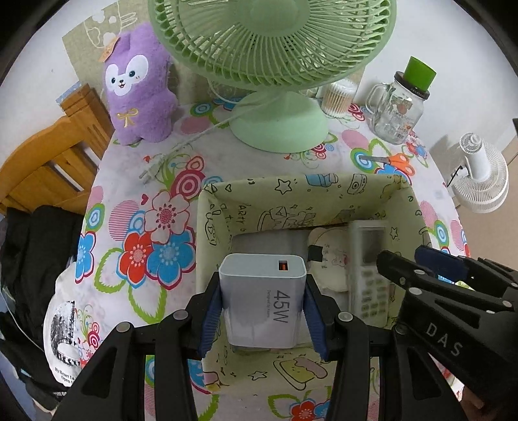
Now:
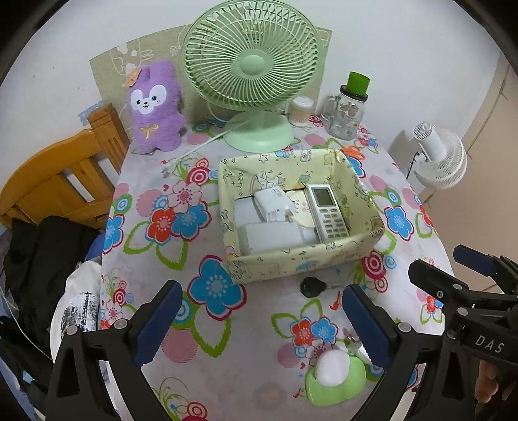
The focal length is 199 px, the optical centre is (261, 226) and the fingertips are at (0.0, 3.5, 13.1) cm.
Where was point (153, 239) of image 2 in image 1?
[125, 277]
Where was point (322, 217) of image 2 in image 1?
[362, 285]
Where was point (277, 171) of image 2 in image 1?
[305, 205]
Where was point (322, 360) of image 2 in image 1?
out of view
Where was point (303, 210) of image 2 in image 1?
[333, 263]
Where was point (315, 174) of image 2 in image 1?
[362, 209]
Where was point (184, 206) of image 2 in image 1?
[164, 233]
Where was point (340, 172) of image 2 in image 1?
[400, 212]
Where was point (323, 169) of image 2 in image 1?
[376, 204]
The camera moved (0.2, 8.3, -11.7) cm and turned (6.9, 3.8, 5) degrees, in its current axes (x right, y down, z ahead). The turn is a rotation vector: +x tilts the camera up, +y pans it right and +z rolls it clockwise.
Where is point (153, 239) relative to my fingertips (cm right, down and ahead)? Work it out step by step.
Match in image 1: (125, 277)
Lens distortion: too large to triangulate
Depth by eye ≈ 30.4 cm
Right of the camera ≈ -18.4 cm
Down from the camera ≈ 2.3 cm
From the fingertips = (right, down, depth) − fingertips = (-18.4, 2.3, 30.4) − (0.0, 3.5, 13.1) = (-18.4, -1.2, 17.3) cm
Would the fingertips close on that exact spot? no
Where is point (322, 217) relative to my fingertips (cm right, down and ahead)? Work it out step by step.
Match in image 1: (362, 285)
Lens distortion: significant, but it mostly cancels in the depth
Without the rotation = (362, 285) rotated by (-6.9, -3.8, -5) degrees = (355, 301)
Disparity in y = 301 − 217 = 84 px
Pixels from centre = 301 − 226 = 75 px
Depth = (focal length × move down − pixels from centre × move ahead) ÷ disparity = (199 × 8.3 − 75 × (-11.7)) ÷ 84 = (1651.7 − (-877.5)) ÷ 84 = 2529.2 ÷ 84 = 30.1 cm
Right of the camera ≈ 9.6 cm
Down from the camera ≈ -1.3 cm
From the fingertips = (right, down, depth) − fingertips = (9.6, -1.3, 30.1) − (0.0, 3.5, 13.1) = (9.6, -4.8, 17.0) cm
Would the fingertips close on that exact spot? no
